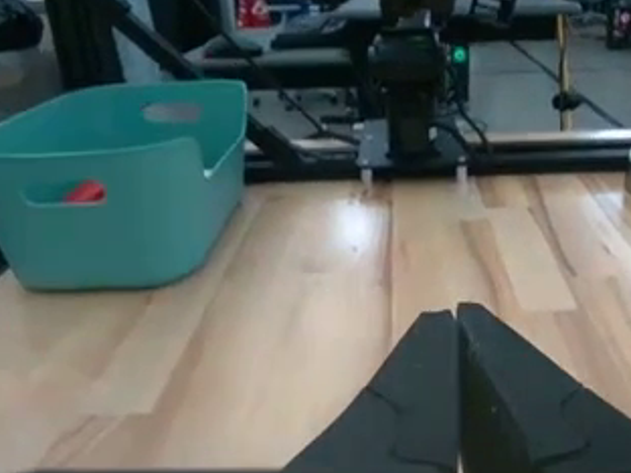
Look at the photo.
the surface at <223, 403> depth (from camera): 39.5 cm
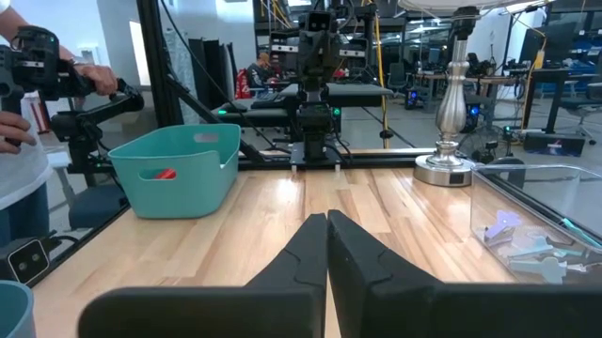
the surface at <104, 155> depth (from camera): 83.0 cm
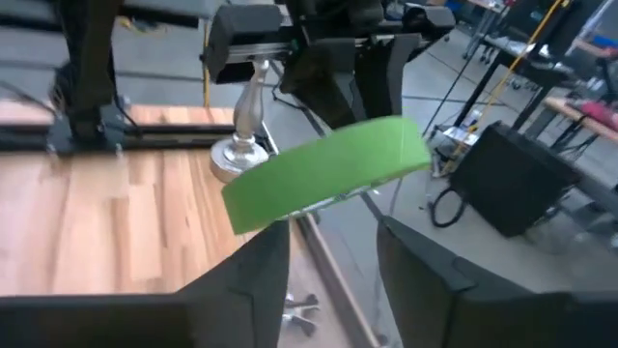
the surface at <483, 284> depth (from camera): 6.2 cm
